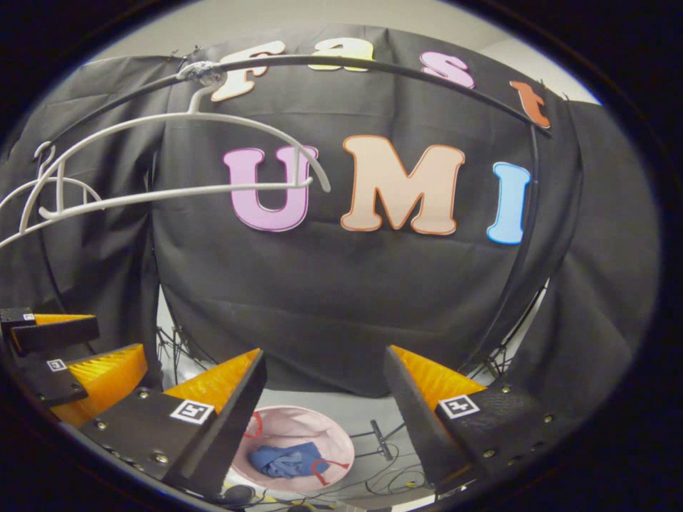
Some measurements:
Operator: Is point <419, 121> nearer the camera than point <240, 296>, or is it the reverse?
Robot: point <419, 121>
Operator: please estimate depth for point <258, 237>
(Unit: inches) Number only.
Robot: 25.4
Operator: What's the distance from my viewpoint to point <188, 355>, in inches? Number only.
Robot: 32.3
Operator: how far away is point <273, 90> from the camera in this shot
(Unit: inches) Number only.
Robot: 20.3
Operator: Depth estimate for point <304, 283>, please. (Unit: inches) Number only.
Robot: 27.4
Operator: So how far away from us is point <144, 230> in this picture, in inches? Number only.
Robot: 23.2
